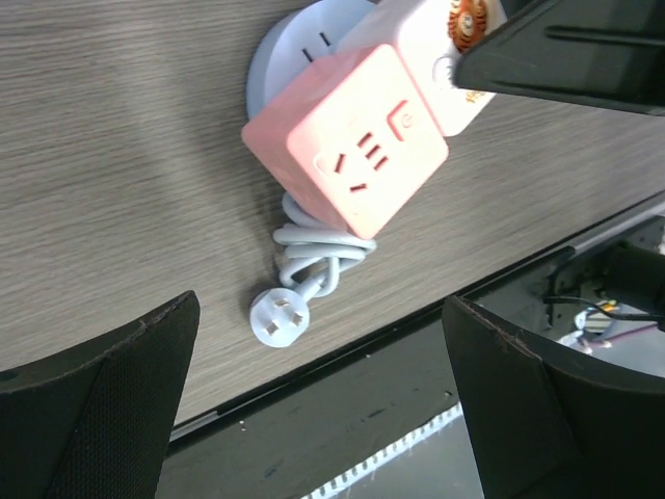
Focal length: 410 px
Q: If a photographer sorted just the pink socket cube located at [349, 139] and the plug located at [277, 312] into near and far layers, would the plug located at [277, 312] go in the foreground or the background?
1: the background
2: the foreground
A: 1
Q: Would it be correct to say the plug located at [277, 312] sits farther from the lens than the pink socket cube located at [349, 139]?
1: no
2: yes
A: 2
